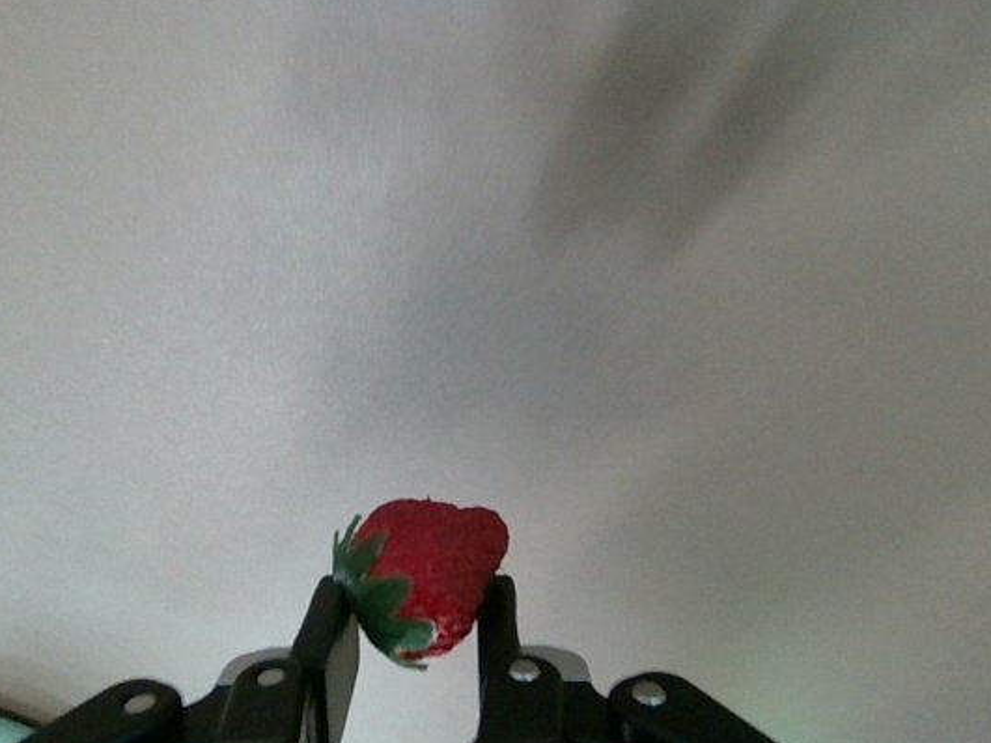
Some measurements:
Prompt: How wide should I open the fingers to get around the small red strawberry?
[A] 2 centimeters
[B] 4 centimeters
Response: [B]

